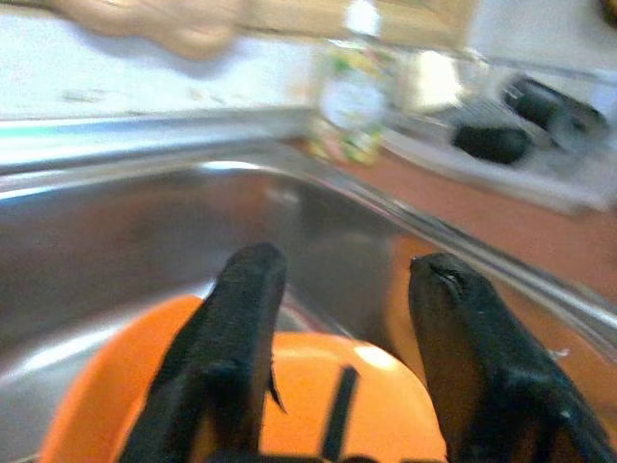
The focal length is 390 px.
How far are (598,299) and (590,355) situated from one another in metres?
0.04

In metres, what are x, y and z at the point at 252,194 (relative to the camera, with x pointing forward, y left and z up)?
(0.374, 0.058, 0.037)

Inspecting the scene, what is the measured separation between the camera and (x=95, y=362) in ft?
0.78

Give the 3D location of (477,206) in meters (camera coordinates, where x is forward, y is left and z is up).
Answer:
(0.360, -0.154, 0.024)

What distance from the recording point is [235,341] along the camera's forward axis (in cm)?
6.3

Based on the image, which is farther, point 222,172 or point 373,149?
point 373,149

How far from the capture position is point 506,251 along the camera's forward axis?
0.29 meters

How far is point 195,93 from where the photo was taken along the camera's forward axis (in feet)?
1.34

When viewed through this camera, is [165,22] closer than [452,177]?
Yes

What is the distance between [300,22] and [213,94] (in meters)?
0.14

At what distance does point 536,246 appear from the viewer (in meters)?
0.31

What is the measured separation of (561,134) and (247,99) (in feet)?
1.32

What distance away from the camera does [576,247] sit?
312mm

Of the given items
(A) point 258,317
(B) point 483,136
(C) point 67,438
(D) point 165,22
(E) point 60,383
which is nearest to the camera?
(A) point 258,317

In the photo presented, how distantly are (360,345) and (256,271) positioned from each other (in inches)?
11.56

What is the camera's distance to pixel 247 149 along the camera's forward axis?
1.327 ft

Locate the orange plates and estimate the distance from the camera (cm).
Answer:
[387,405], 31.0 cm

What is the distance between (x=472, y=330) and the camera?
68 millimetres
